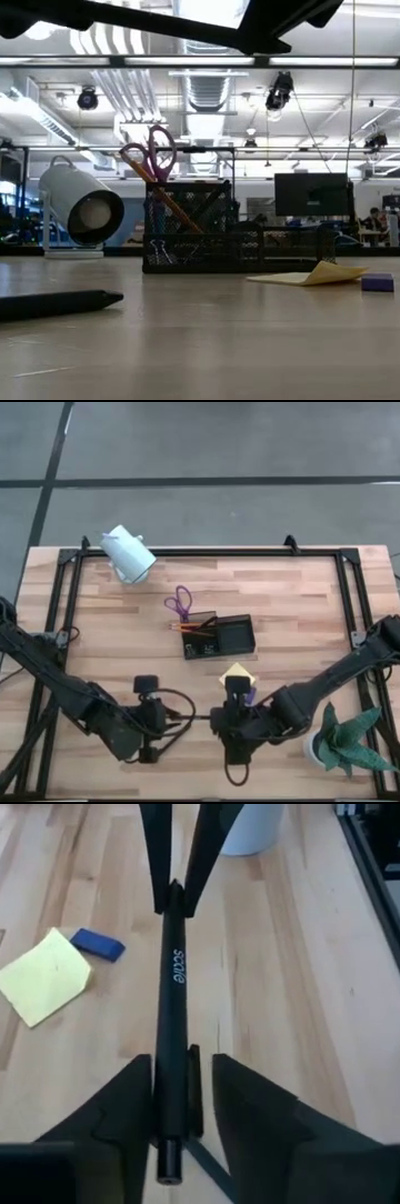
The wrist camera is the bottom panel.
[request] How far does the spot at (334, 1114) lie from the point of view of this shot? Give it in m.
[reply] 0.257 m.
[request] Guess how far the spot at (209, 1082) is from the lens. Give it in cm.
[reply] 26.6 cm.
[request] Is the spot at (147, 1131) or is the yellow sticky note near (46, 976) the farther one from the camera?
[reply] The yellow sticky note near (46, 976).
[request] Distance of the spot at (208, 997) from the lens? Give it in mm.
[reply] 306 mm.
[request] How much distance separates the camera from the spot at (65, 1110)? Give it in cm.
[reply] 24.9 cm.
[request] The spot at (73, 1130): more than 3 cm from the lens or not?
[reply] Yes.
